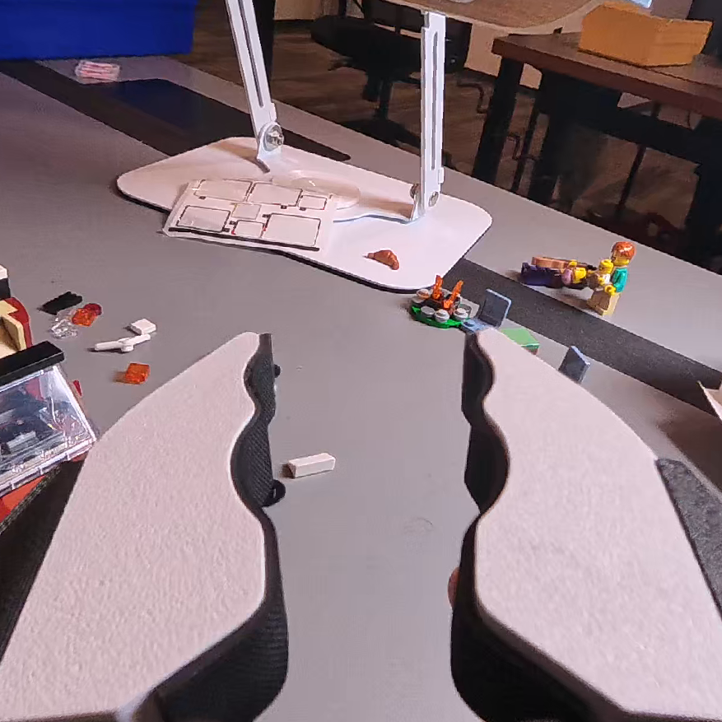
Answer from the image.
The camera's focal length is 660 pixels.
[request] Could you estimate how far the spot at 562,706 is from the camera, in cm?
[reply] Estimated at 6.4 cm.
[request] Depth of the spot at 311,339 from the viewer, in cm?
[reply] I'd say 32.3 cm.
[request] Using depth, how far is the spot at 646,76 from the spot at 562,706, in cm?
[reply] Somewhere around 164.3 cm.
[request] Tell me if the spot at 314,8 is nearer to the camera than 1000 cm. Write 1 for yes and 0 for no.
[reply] 1
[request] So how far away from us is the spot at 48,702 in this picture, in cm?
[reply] The depth is 6.3 cm.
